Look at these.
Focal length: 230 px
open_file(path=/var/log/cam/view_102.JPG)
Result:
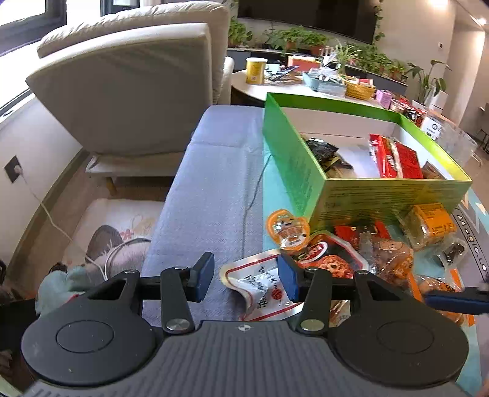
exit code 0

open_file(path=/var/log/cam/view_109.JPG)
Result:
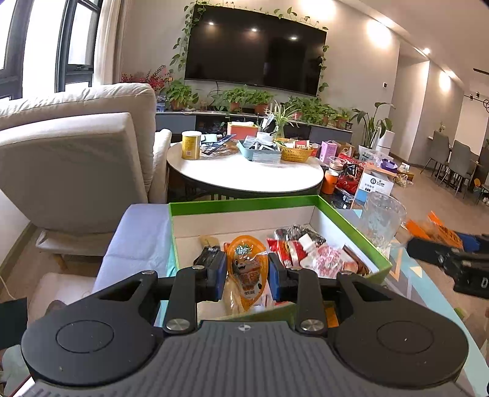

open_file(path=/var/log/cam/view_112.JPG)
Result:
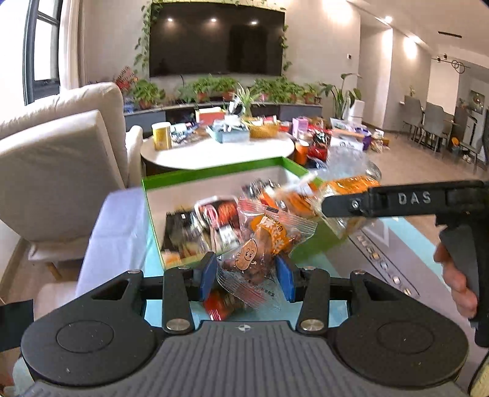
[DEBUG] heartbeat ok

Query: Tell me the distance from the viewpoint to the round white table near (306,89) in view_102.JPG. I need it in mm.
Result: About 922 mm
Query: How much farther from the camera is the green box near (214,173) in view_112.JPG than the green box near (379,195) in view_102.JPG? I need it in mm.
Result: 223 mm
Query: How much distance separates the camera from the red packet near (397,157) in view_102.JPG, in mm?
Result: About 258 mm
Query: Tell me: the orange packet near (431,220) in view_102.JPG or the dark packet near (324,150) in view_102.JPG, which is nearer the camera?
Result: The orange packet
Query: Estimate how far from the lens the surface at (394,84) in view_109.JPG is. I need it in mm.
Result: About 2604 mm
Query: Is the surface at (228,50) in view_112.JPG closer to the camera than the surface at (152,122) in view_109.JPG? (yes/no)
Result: No
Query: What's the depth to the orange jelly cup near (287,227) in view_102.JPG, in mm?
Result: About 200 mm
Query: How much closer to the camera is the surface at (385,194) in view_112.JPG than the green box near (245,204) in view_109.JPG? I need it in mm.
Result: 255 mm
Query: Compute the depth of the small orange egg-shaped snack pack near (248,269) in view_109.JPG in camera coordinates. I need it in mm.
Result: About 142 mm
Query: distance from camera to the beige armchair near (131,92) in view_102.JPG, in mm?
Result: About 507 mm
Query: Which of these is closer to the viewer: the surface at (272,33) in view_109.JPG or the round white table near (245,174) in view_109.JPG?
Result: The round white table near (245,174) in view_109.JPG
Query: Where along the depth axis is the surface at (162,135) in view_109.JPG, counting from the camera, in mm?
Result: About 957 mm
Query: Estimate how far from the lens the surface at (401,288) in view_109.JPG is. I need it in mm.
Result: About 315 mm
